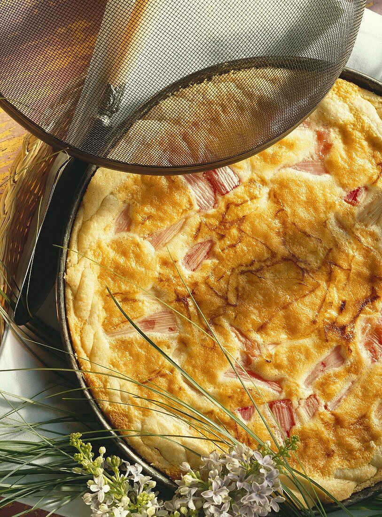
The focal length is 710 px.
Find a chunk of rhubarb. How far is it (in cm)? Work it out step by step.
Location: (149, 325)
Edges: (109, 332), (175, 319)
Size in the image = sqrt((175 - 109)**2 + (332 - 319)**2) = 67 px
Actual size ~ 3.9 cm
Distance from the camera = focal length * actual size / size in the image = 710 * 3.9 / 67 = 41.3 cm
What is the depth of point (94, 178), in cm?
41.3
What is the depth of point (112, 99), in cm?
33.8
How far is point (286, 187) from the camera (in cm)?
41.6
